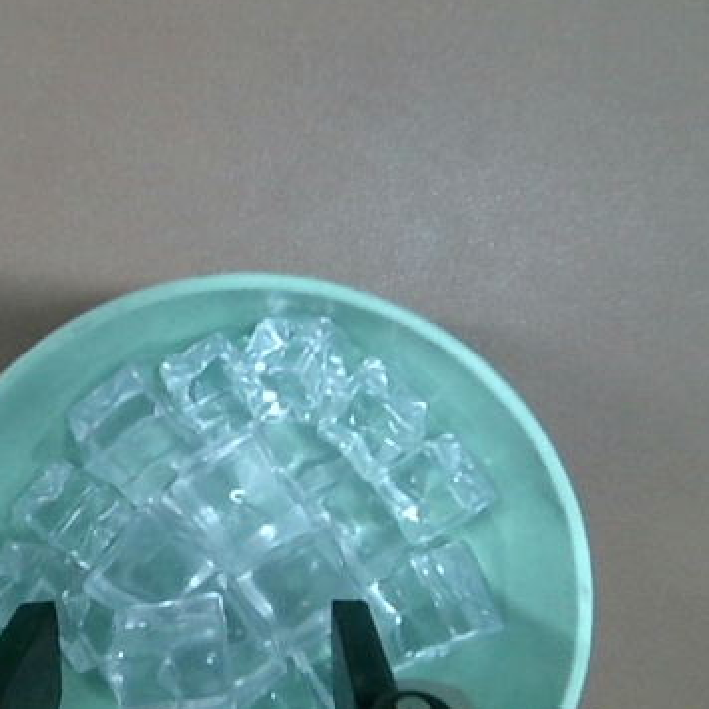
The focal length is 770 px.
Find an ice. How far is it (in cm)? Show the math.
Location: (166, 672)
Edge pixels: (105, 677), (223, 658)
Span in the image = √((223 - 105)² + (677 - 658)²) = 120 px
True span ≈ 2.7 cm
Distance = focal length · true span / span in the image = 770 · 2.7 / 120 = 17.3 cm
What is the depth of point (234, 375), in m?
0.17
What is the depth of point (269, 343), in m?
0.17
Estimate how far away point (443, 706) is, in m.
0.11
